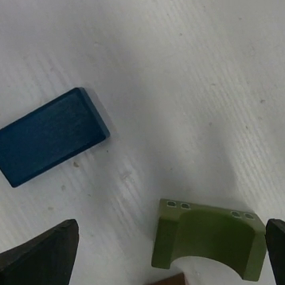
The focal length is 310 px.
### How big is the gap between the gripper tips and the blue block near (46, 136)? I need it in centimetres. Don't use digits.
eight centimetres

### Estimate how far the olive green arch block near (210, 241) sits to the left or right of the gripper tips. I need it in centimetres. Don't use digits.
right: two centimetres

